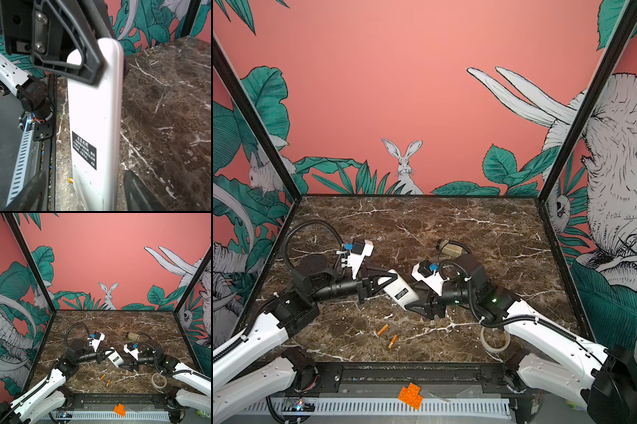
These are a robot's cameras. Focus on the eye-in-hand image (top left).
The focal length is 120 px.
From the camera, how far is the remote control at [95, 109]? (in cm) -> That's 8 cm.
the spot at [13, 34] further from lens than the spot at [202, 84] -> No
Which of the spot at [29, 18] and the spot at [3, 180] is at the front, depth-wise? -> the spot at [29, 18]
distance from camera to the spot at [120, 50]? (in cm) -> Somewhere near 7 cm.
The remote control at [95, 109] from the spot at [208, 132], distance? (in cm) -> It's about 37 cm.
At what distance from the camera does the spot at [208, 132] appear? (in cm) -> Its depth is about 34 cm.
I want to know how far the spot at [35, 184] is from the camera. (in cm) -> 7 cm, roughly.
